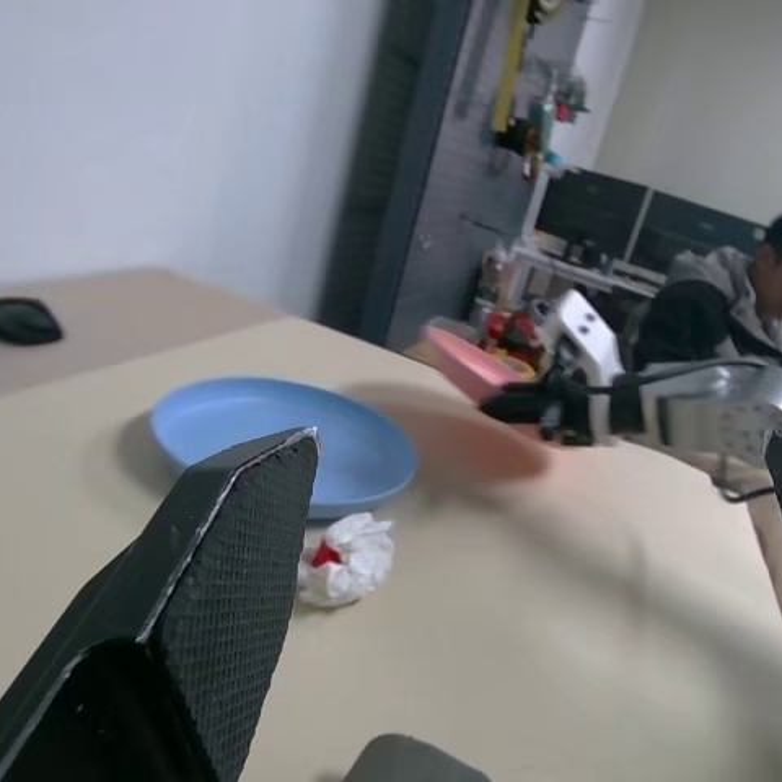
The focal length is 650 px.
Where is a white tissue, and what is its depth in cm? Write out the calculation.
Pixel: (360, 538)
Endpoints: (346, 517), (346, 603)
Apparent span = 603 - 517 = 86 px
Real span ≈ 4.8 cm
Depth = focal length · real span / apparent span = 650 · 4.8 / 86 = 36.3 cm
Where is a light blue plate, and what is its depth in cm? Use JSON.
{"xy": [369, 456], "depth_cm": 52.3}
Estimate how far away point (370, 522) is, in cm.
38.1
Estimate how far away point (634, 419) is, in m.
0.472
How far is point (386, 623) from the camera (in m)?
0.364
